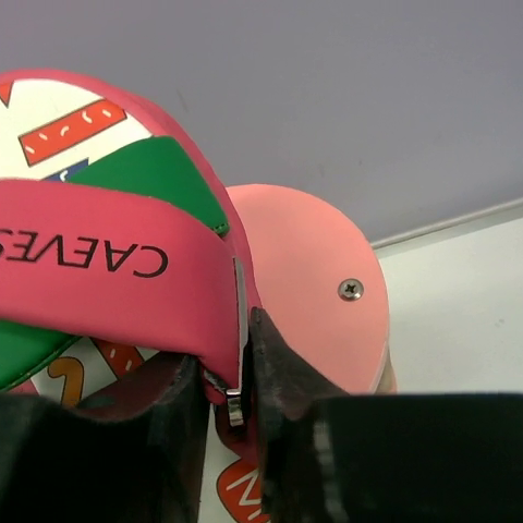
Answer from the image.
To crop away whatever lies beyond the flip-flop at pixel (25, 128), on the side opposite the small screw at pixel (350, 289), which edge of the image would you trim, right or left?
left
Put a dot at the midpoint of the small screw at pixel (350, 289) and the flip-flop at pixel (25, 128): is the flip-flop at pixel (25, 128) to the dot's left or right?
left
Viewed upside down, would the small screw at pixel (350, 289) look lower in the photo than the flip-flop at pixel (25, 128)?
no
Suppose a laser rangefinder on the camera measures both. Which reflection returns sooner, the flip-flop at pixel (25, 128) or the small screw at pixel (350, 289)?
the flip-flop
